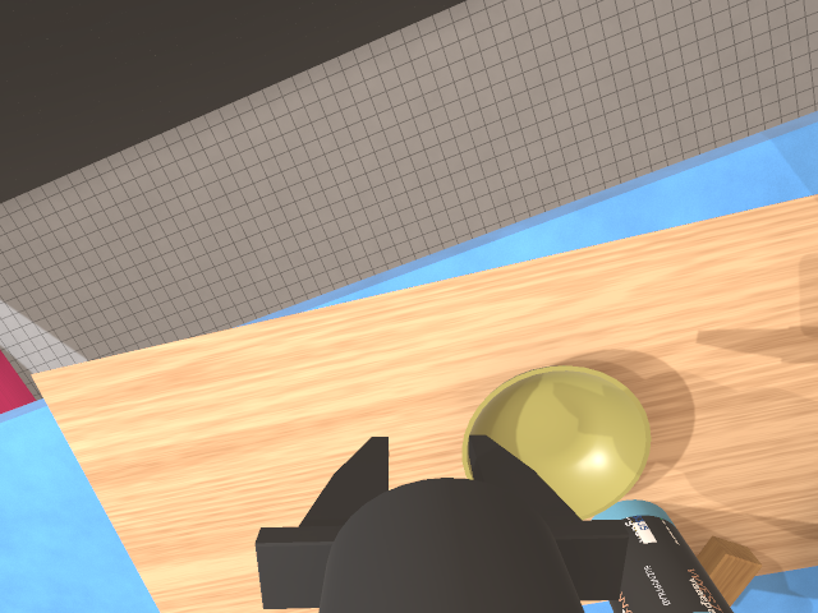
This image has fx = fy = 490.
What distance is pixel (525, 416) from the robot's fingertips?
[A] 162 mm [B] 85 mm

[A]

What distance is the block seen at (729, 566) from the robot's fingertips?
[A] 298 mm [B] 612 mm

[A]

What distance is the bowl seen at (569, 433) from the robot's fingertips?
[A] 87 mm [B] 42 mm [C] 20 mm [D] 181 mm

[D]

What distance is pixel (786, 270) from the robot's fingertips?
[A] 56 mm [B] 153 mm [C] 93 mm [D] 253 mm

[D]

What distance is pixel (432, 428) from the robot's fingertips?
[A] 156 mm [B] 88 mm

[A]

